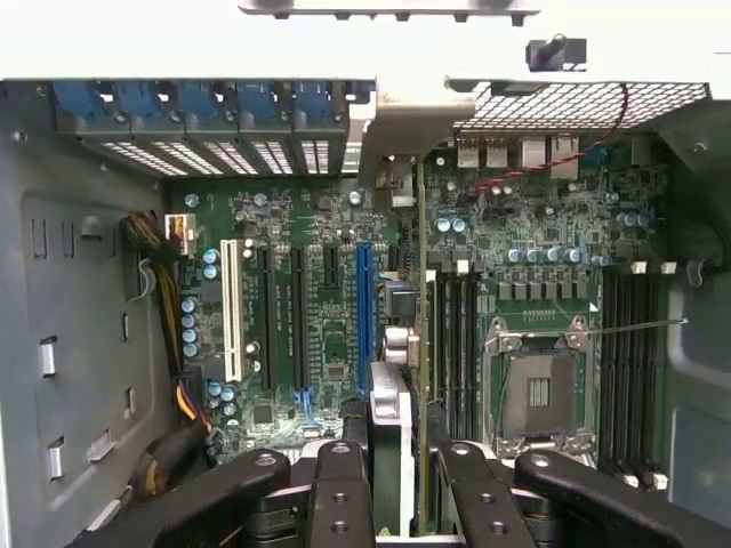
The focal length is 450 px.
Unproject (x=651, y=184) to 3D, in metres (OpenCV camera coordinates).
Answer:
(0.192, -0.064, 0.298)

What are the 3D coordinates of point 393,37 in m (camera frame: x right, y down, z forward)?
(0.009, -0.072, 0.132)

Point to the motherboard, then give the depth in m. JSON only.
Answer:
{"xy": [308, 343], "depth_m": 0.286}

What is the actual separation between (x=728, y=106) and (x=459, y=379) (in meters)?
0.199

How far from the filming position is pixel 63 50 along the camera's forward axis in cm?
12.6

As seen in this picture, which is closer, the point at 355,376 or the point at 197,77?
the point at 197,77

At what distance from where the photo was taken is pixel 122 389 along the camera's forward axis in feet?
0.716

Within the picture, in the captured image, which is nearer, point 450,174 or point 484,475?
point 484,475

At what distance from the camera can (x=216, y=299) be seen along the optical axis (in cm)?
27.7

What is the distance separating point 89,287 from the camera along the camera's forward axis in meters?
0.190

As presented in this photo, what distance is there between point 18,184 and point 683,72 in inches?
8.59

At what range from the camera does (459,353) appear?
0.961 feet

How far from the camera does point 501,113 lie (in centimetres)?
22.2

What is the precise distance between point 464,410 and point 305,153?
19.3 centimetres

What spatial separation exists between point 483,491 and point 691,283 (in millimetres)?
277

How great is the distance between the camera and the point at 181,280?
27.9cm

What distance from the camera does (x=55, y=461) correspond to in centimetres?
16.2

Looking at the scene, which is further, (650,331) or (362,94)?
(650,331)

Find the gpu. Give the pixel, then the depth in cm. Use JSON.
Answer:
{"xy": [392, 417], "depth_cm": 12.4}
